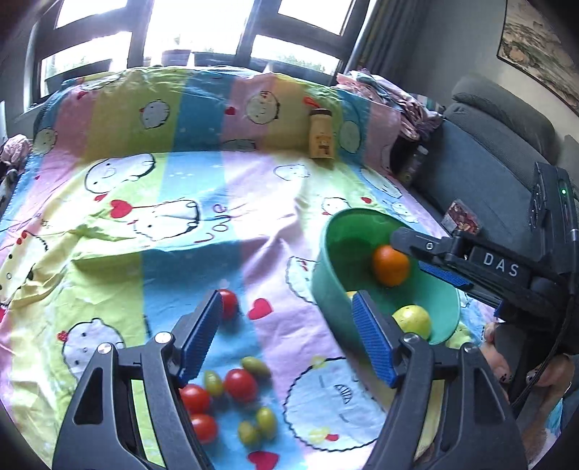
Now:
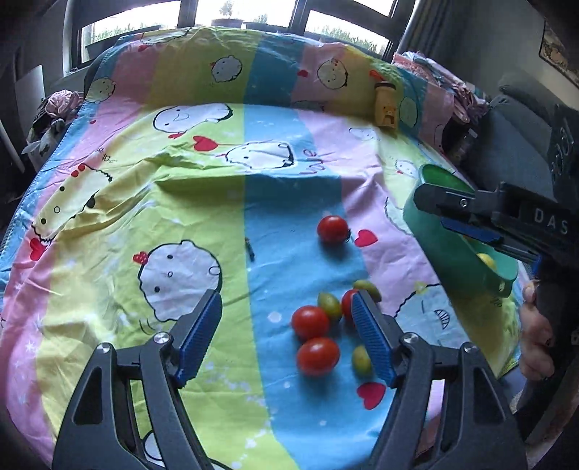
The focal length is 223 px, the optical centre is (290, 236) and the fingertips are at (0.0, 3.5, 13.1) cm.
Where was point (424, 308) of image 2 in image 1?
[323, 383]
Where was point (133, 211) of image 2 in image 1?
[58, 288]
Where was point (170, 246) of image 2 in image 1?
[84, 324]
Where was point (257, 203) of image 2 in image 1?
[156, 277]
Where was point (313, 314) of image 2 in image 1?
[194, 392]
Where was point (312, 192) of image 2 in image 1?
[208, 262]
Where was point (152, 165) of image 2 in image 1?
[74, 237]
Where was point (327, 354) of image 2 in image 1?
[202, 430]
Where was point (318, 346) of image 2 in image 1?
[198, 421]
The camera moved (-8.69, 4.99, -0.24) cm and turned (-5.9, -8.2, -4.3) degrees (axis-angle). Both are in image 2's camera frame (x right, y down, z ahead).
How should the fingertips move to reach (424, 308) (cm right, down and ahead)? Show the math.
In image 1: (323, 383)
Lens distortion: too large to triangulate
Estimated depth ≈ 18.3 cm
Right of the camera ≈ 13.3 cm
Down from the camera ≈ 7.2 cm
From the fingertips = (right, down, depth) - fingertips = (13.3, 7.2, 18.3) - (0.0, 3.5, 13.1) = (13.3, 3.7, 5.2) cm
Between the fingers? no
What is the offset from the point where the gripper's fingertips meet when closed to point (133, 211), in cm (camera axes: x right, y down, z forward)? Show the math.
In image 1: (58, 288)
Lens distortion: too large to triangulate
Estimated depth ≈ 18.6 cm
Right of the camera ≈ -16.1 cm
Down from the camera ≈ -2.6 cm
From the fingertips = (right, down, depth) - fingertips = (-16.1, -2.6, 18.6) - (0.0, 3.5, 13.1) = (-16.1, -6.1, 5.5) cm
Between the fingers? no
